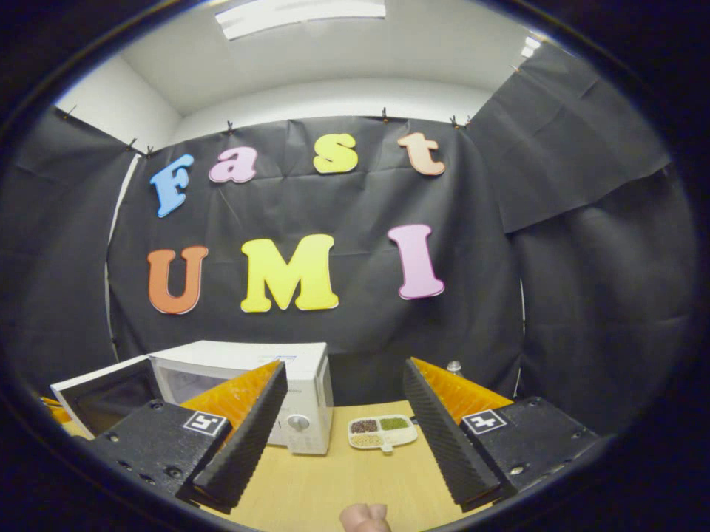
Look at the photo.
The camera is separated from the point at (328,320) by 771 millimetres.
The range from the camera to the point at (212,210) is 819 millimetres.
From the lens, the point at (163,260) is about 748 millimetres away.
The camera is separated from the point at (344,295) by 797 millimetres.
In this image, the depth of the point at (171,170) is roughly 825 millimetres.
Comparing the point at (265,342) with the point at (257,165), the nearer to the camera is the point at (265,342).
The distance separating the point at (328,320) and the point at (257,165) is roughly 788 millimetres.
